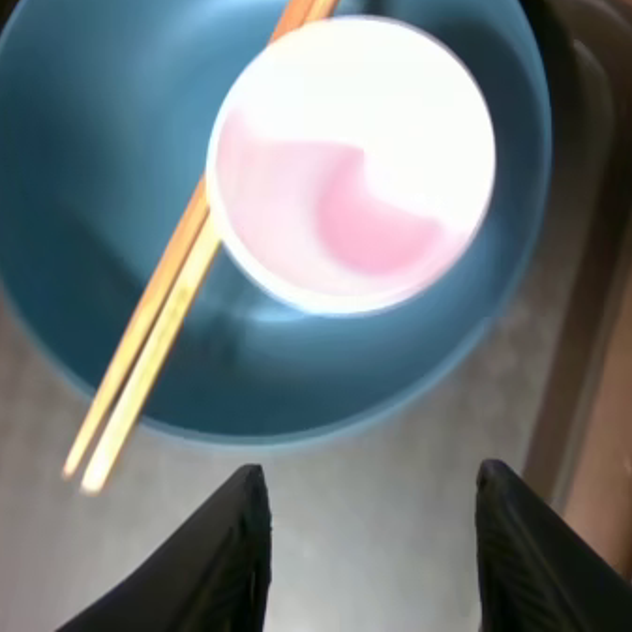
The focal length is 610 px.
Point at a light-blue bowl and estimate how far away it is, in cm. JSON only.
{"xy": [135, 30], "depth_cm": 24.5}
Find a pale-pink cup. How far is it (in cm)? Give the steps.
Position in the image: (353, 154)
Opposite edges: (350, 17), (350, 314)
Apparent size = 314 − 17 = 297 px
True size ≈ 7.8 cm
Distance = focal length × true size ÷ apparent size = 610 × 7.8 ÷ 297 = 16.0 cm
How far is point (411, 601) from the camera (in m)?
0.235
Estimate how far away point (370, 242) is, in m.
0.158
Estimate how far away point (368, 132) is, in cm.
16.1
